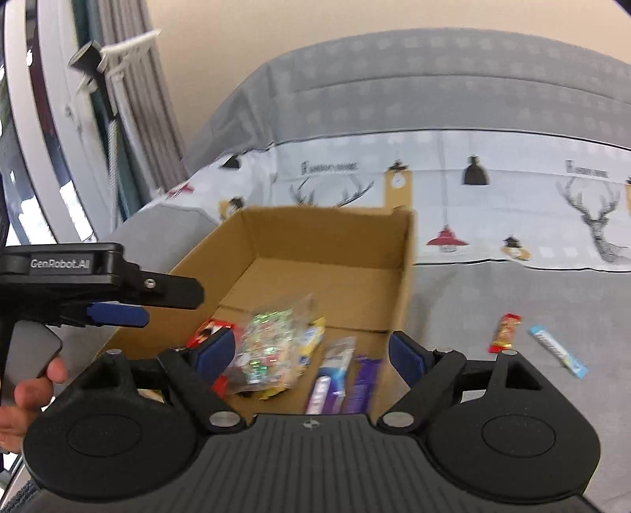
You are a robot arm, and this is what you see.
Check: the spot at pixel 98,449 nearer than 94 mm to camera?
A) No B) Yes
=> B
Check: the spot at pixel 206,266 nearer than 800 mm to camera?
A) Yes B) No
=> A
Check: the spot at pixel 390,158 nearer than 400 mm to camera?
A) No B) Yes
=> A
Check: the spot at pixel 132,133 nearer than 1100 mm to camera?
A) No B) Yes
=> B
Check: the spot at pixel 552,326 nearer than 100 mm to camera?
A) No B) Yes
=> A
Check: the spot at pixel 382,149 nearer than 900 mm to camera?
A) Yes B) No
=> A
